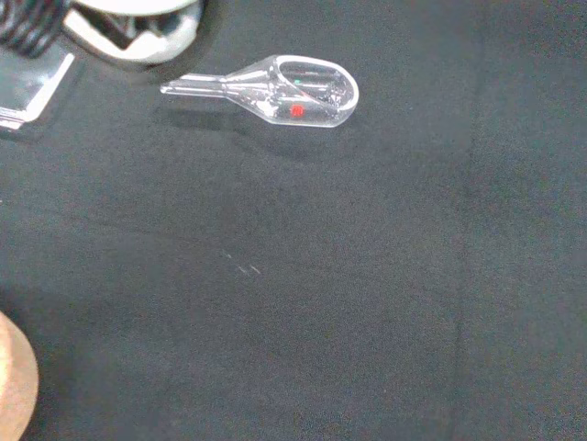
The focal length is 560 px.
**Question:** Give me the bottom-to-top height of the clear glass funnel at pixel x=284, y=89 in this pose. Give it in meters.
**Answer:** 0.02 m

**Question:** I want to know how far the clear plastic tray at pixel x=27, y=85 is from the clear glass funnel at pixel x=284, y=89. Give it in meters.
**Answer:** 0.15 m

